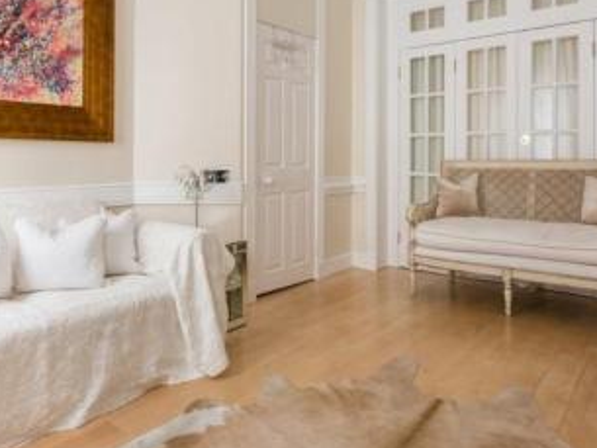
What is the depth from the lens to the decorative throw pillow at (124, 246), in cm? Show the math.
Edge pixels: (119, 211), (123, 275)
Real size parallel to the image plane ≈ 33.3 cm
Size in the image = √((123 - 119)² + (275 - 211)²) = 64 px
Focal length ≈ 490 px
Distance from the camera = focal length × real size / size in the image = 490 × 33.3 / 64 = 255.0 cm
